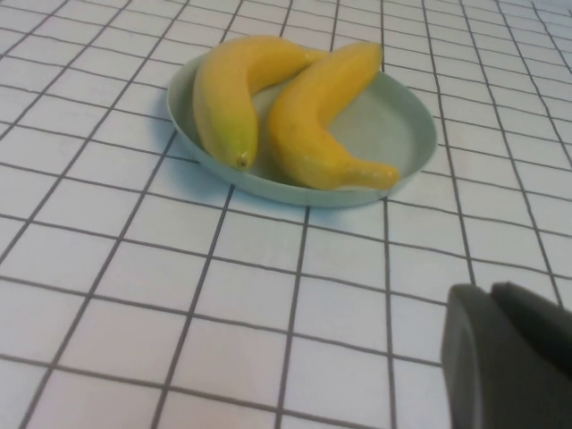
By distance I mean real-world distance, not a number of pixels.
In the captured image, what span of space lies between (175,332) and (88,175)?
4.93 inches

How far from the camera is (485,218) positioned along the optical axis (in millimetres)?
347

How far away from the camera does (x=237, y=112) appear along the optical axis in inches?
12.33

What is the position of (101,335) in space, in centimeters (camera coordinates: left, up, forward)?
(8.1, -4.9, 24.2)

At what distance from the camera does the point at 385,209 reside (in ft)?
1.111

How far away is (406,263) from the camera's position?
0.305m

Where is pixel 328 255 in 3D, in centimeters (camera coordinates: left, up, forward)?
(-2.5, -1.6, 30.1)

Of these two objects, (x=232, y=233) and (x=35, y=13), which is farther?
(x=35, y=13)

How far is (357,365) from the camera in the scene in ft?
0.818

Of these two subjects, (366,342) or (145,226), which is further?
(145,226)

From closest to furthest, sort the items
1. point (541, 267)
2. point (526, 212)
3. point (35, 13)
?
point (541, 267) → point (526, 212) → point (35, 13)

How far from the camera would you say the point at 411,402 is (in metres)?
0.240

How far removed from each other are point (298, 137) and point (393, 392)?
152 mm

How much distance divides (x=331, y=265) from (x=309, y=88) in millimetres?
128

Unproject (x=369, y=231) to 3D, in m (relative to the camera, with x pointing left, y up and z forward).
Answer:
(-0.050, -0.003, 0.320)

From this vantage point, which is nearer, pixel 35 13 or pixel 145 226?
pixel 145 226

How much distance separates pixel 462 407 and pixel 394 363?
14.9cm

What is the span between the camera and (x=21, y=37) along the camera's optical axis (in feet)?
1.426

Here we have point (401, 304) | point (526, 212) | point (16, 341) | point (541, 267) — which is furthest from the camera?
point (526, 212)

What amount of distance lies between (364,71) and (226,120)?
13.9cm

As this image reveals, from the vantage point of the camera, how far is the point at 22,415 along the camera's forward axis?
212mm

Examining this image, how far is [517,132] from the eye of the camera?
438mm

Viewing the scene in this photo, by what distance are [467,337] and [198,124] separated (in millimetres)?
255
